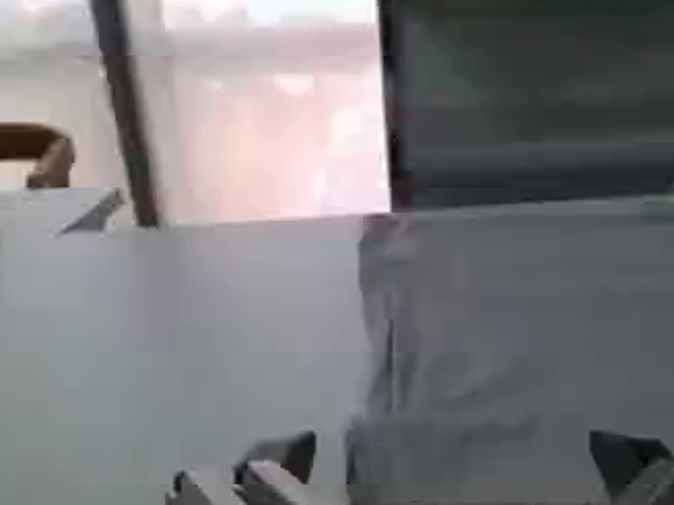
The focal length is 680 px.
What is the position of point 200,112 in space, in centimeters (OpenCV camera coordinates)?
(-34.7, -36.4, 184.1)

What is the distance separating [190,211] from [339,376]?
1.592 meters

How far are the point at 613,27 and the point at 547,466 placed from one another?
1.411m

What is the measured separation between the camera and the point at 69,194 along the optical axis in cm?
89.4

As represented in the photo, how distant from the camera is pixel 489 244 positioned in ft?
1.953

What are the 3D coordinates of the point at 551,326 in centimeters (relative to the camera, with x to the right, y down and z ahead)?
(14.3, 4.9, 43.7)

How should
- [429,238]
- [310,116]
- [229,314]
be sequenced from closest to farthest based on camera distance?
1. [229,314]
2. [429,238]
3. [310,116]

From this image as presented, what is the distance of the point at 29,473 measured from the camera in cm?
36.0

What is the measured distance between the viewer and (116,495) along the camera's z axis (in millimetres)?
333

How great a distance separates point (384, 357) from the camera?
0.423 metres

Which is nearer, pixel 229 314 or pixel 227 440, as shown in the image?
pixel 227 440

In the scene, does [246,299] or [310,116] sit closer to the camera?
[246,299]

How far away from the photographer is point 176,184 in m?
1.920

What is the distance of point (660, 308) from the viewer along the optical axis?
0.445 metres

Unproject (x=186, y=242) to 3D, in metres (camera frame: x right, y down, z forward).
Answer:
(-0.143, -0.009, 0.680)

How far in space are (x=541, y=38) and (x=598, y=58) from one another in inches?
5.61

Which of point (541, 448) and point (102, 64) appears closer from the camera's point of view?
point (541, 448)

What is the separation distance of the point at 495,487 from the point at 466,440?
1.40 inches

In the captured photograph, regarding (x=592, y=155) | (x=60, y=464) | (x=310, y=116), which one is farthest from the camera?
(x=310, y=116)

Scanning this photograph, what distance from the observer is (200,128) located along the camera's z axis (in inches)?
73.07

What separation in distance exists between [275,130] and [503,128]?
690 mm

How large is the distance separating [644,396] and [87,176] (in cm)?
183.1

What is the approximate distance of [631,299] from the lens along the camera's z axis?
0.464 m
